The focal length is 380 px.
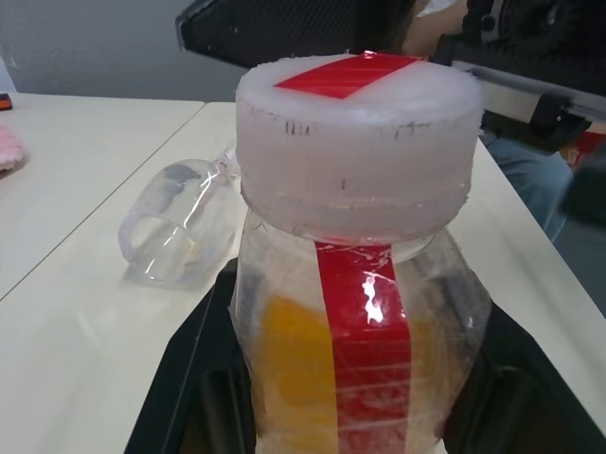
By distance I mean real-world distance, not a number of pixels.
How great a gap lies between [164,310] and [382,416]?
203mm

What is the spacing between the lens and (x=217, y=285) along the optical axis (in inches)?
2.89

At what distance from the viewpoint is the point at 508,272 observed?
266mm

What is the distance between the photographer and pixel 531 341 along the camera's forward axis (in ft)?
0.210

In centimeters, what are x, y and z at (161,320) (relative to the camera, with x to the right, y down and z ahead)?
(-8.8, 5.6, 22.8)

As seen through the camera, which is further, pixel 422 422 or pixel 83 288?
pixel 83 288

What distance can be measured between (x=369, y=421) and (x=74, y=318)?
0.227m

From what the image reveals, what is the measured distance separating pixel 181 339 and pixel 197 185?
0.663 ft

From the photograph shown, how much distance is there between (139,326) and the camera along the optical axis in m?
0.224

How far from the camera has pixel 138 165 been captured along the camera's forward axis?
0.402 m

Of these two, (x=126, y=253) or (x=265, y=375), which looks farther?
(x=126, y=253)

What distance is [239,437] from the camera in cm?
6.5

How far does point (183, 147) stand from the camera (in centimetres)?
44.5

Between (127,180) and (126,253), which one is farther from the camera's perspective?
(127,180)

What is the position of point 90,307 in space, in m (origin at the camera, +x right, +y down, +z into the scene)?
(-0.136, 0.050, 0.234)

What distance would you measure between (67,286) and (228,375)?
0.242 m

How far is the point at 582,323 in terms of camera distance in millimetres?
229

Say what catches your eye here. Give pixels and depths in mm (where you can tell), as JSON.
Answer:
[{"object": "wine glass", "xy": [175, 222]}, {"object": "drink", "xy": [294, 364], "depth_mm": 58}]
